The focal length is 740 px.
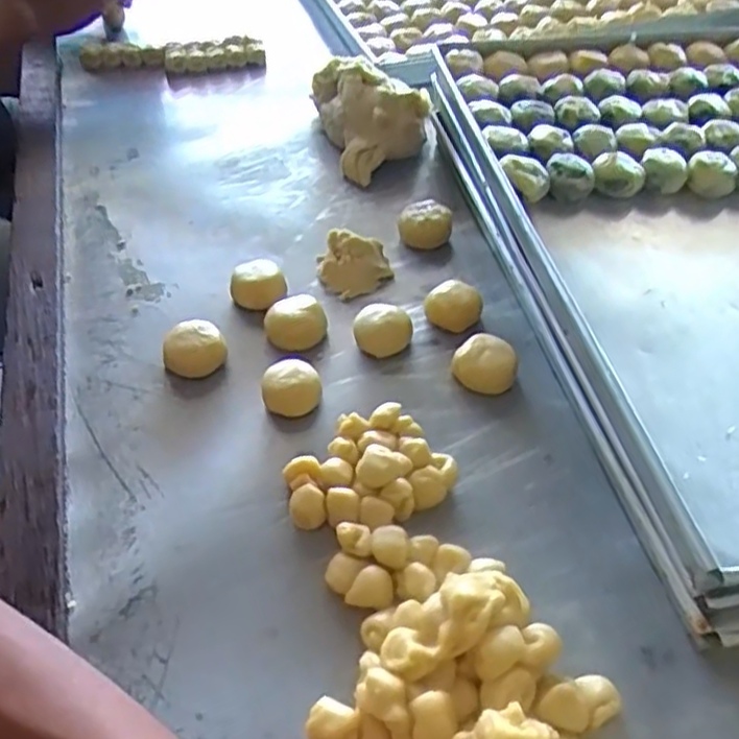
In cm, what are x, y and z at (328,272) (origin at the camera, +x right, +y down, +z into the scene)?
(-3.0, -7.0, 53.8)

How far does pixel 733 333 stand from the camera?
46.6 centimetres

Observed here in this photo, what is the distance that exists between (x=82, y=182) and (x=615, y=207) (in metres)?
0.433

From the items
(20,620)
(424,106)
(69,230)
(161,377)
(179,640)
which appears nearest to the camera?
(20,620)

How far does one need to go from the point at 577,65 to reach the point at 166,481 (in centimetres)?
48.8

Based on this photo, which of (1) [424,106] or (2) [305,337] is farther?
(1) [424,106]

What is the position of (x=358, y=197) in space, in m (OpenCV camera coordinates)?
(-0.009, -0.144, 0.617)

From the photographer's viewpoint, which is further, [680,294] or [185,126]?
[185,126]

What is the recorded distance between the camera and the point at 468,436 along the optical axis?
451 millimetres

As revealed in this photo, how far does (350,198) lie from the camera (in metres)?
0.618

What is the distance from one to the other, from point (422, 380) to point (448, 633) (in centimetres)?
18.3

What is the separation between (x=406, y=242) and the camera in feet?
1.880

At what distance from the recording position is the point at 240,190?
0.618 metres

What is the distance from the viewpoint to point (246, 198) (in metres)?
0.610

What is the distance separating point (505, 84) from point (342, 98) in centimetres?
13.8

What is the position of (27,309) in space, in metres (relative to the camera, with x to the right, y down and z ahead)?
(-0.234, -0.041, 0.506)

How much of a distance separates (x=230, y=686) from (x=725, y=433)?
29.6 cm

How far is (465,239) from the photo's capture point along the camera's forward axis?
0.584 metres

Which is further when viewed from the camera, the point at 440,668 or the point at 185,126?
the point at 185,126

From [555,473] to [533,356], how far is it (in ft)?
0.301

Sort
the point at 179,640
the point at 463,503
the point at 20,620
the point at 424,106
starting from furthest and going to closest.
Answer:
1. the point at 424,106
2. the point at 463,503
3. the point at 179,640
4. the point at 20,620

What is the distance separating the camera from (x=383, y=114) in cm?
61.1

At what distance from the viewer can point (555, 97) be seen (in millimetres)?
606
